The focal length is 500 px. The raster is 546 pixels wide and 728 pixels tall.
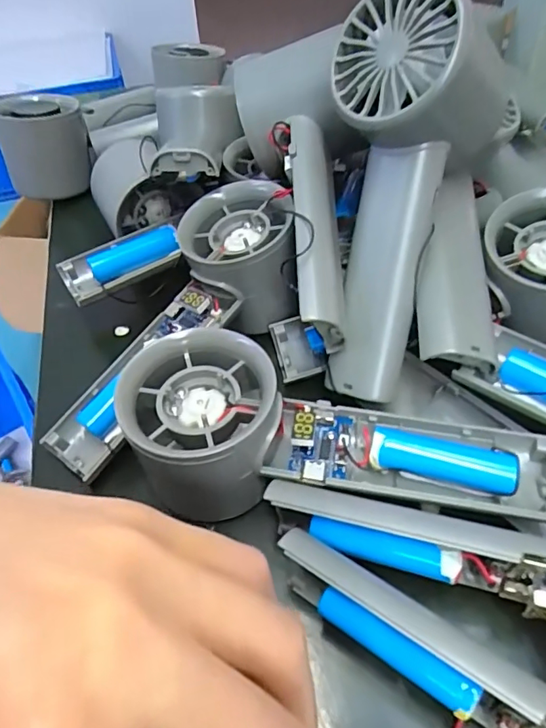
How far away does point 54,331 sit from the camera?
0.303m

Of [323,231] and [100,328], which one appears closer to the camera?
[323,231]

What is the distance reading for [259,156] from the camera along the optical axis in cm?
27.2

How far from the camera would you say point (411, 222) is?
205 millimetres

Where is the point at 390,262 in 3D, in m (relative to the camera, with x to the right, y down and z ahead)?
(0.048, -0.042, 0.207)

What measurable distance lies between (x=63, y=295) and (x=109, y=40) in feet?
5.757

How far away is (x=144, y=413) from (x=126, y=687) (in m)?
0.111

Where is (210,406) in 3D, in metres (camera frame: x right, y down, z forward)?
(-0.023, 0.016, 0.187)

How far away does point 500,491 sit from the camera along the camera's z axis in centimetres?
17.4

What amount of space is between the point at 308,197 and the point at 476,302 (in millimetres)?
84

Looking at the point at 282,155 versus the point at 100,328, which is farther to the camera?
the point at 100,328

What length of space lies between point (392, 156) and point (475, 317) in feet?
0.243

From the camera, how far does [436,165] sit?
202 millimetres

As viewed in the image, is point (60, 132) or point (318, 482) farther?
point (60, 132)

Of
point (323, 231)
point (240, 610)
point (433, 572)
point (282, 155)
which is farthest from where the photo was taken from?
point (282, 155)

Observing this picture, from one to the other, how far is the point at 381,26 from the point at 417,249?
0.086m

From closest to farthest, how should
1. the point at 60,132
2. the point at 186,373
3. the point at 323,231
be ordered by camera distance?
the point at 186,373 → the point at 323,231 → the point at 60,132

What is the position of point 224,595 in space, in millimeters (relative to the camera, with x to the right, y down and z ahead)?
(-11, 55, 118)

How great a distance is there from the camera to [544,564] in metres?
0.147

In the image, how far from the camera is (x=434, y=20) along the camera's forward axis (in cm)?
17.6

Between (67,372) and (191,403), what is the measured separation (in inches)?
6.34

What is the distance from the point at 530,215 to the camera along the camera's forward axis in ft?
0.758

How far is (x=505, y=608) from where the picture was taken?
17.1cm
